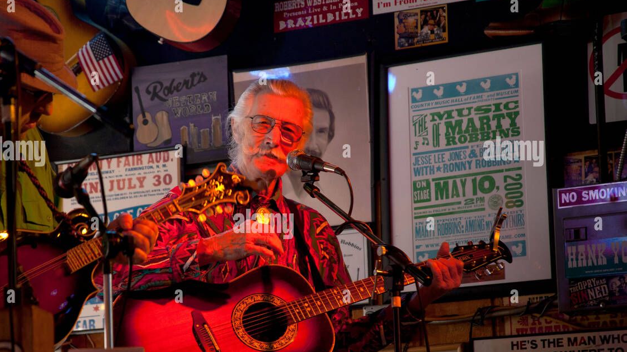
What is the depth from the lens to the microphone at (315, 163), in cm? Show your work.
Edge pixels: (287, 163), (343, 170)
Actual span across the line of sight ~ 19.5 cm
Span in pixels = sqrt((343 - 287)**2 + (170 - 163)**2) = 56 px
Focal length ~ 780 px
Distance from the camera = focal length * actual span / span in pixels = 780 * 19.5 / 56 = 271.6 cm
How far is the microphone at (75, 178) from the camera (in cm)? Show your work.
Edge pixels: (91, 153), (63, 198)
Actual span across the line of sight ~ 13.7 cm
Span in pixels = sqrt((91 - 63)**2 + (198 - 153)**2) = 53 px
Distance from the camera = focal length * actual span / span in pixels = 780 * 13.7 / 53 = 201.6 cm
